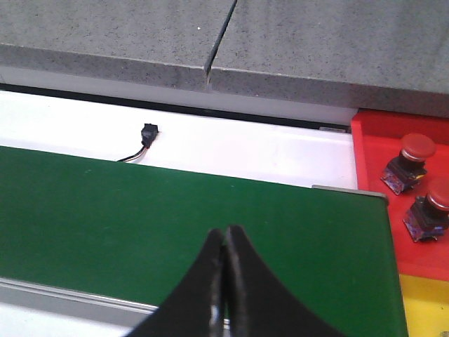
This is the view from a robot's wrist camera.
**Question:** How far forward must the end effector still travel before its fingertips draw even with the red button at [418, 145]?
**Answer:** Around 11.4 inches to go.

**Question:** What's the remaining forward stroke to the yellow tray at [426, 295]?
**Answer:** Looks like 7.4 inches.

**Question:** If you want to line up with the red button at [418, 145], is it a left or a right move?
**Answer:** Right, as far as I can tell.

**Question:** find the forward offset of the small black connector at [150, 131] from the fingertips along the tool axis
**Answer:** The small black connector at [150, 131]: 15.7 inches.

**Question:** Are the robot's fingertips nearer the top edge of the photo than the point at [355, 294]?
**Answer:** Yes.

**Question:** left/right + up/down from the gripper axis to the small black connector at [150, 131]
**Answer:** The in-plane displacement from the gripper axis to the small black connector at [150, 131] amounts to 4.5 inches left and 2.8 inches down.

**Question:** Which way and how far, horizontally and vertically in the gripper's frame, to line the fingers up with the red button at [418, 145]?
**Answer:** Aligning the claw with the red button at [418, 145] in the gripper frame takes 8.8 inches right and 2.2 inches down.

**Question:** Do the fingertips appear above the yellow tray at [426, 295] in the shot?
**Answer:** Yes.

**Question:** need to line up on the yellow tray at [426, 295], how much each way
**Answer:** Needs 8.0 inches right and 7.1 inches down to point at the yellow tray at [426, 295].

